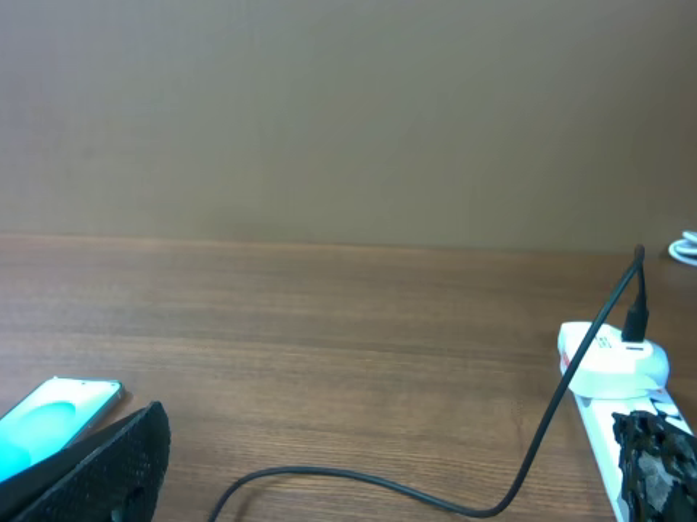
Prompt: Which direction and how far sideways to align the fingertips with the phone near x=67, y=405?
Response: Left 24.8 centimeters.

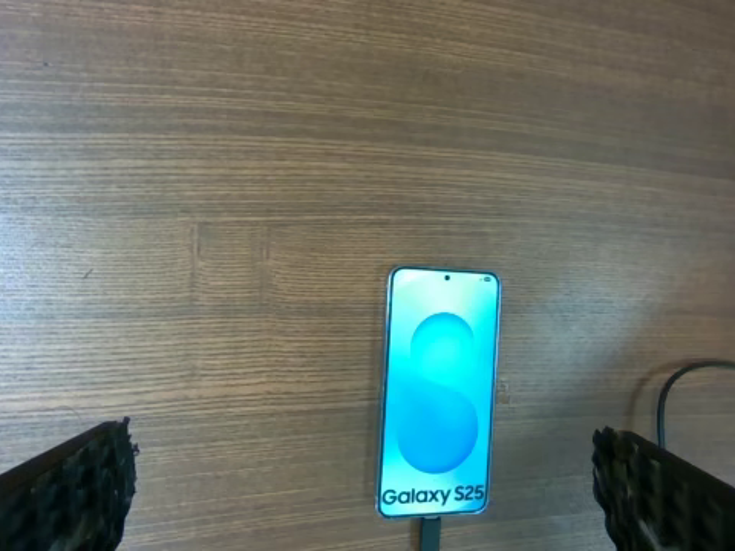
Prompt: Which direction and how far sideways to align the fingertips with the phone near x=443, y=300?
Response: Right 4.1 centimeters.

